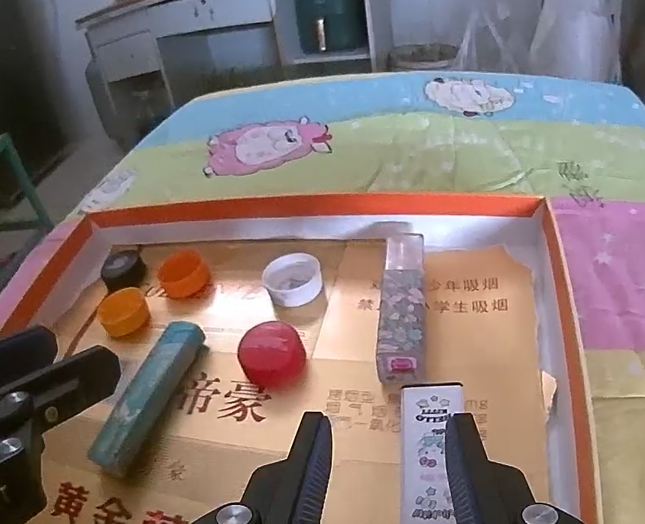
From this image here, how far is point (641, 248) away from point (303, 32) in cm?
158.9

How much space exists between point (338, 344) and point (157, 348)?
88mm

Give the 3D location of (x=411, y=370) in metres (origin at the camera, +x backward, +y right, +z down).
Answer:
(-0.185, 0.036, 0.044)

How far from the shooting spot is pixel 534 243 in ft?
0.747

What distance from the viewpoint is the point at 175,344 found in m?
0.216

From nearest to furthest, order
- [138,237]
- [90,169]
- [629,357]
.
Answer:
[629,357]
[138,237]
[90,169]

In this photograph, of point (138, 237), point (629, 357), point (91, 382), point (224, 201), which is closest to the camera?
point (91, 382)

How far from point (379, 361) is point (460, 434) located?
0.083 metres

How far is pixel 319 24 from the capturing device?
5.003 feet

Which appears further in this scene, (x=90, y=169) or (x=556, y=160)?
(x=90, y=169)

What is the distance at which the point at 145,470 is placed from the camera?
182 millimetres

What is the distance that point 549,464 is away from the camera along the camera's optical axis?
150mm

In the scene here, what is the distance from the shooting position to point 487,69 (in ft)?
3.589

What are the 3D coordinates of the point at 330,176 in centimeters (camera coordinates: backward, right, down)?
(-34.3, 0.5, -6.3)

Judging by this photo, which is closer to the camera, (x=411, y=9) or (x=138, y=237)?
(x=138, y=237)

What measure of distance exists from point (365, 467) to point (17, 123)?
2799 mm

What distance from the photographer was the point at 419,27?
68.37 inches

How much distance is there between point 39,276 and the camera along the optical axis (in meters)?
0.265

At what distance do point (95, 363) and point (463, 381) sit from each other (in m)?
0.145

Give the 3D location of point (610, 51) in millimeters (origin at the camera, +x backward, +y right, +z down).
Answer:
(-1017, 750, -598)

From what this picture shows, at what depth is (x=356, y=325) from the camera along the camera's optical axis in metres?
0.222

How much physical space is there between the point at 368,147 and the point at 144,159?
0.766 feet

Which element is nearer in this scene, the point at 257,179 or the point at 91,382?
the point at 91,382
